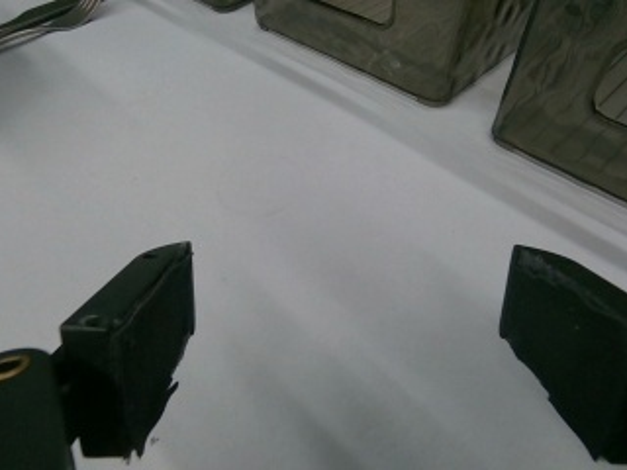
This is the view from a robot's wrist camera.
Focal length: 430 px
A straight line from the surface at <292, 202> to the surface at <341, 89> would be 88 mm long.
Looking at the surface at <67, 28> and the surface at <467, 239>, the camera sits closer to the surface at <467, 239>.
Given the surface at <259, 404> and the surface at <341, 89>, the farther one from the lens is the surface at <341, 89>.
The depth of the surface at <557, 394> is 79 mm.
